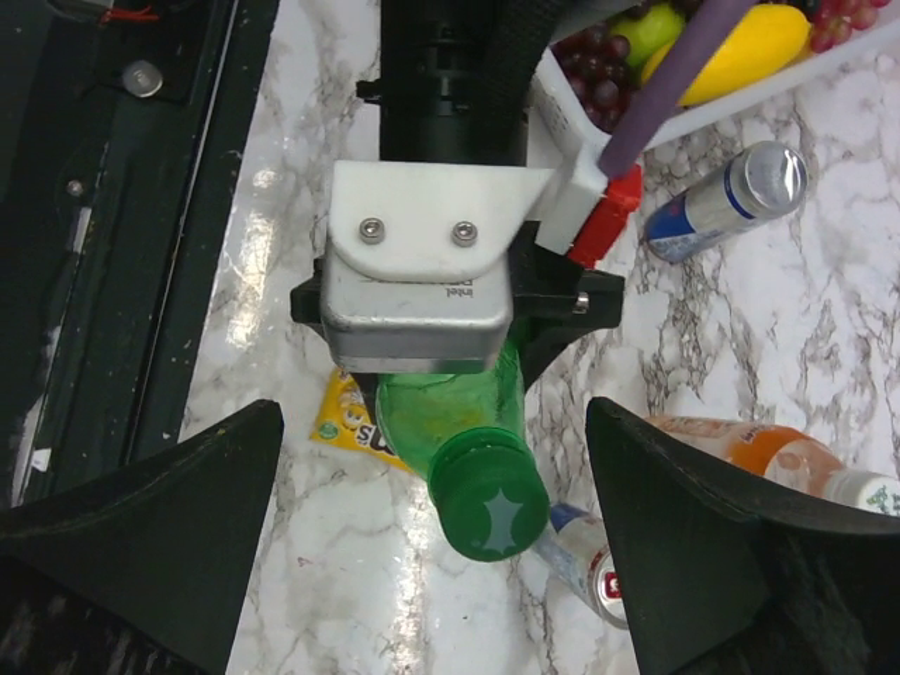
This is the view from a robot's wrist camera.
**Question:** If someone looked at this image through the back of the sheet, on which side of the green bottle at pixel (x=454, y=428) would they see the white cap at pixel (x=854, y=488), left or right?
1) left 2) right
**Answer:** 1)

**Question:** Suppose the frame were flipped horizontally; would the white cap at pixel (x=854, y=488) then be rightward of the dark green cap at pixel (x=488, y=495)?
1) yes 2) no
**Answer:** 2)

